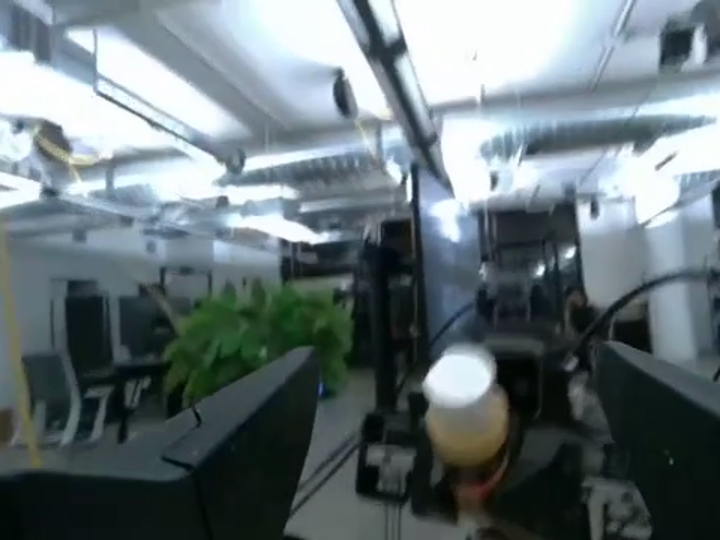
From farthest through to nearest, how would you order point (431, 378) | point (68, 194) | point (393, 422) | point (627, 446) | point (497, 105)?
point (68, 194), point (497, 105), point (393, 422), point (431, 378), point (627, 446)

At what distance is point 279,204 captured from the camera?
5034 mm

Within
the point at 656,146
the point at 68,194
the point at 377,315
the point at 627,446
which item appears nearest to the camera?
the point at 627,446

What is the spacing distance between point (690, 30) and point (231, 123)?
3.487 m

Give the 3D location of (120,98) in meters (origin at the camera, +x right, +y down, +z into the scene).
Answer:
(-1.738, -1.258, 3.742)

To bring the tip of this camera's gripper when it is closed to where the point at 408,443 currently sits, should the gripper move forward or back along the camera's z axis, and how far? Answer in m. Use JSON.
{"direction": "forward", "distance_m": 0.205}

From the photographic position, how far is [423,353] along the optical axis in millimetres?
983

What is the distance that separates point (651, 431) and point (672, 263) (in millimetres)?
5116

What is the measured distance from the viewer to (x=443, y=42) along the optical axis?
3.151m

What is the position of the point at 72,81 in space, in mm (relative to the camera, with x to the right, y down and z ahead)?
(-1858, -1226, 3356)

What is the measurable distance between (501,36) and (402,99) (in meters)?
0.758

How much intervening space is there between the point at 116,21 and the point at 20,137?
5.291ft

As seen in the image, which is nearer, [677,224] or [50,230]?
[677,224]

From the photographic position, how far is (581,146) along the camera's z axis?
4206 mm

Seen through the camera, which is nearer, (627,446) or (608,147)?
(627,446)

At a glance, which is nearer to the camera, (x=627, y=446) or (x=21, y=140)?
(x=627, y=446)

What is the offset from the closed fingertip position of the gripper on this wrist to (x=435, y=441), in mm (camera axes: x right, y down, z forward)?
(11, 52, 92)

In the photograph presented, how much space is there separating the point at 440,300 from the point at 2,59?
3331mm

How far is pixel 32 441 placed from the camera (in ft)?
3.458

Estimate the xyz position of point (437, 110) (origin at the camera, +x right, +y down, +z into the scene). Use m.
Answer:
(0.620, -1.268, 3.824)

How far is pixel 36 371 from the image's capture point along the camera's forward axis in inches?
151.71

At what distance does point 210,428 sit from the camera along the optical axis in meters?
0.070

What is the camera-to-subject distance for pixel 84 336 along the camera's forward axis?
4.017 m

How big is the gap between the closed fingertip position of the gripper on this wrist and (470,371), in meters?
0.094

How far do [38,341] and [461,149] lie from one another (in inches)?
164.04

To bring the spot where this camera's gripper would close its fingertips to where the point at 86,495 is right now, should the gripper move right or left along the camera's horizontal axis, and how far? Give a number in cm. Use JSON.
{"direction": "left", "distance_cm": 4.5}

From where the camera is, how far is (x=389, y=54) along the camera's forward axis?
2893 millimetres
